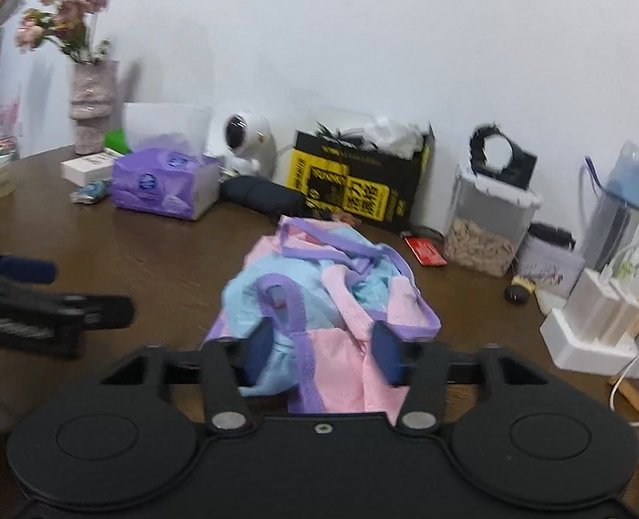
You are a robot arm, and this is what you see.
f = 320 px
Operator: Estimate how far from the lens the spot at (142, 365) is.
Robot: 78 mm
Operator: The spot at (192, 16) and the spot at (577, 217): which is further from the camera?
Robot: the spot at (192, 16)
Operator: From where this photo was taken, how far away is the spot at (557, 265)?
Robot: 346 mm
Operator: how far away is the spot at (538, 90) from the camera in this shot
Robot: 334 mm
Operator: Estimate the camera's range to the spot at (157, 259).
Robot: 307 mm
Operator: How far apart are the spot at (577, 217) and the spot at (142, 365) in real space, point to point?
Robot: 536 mm
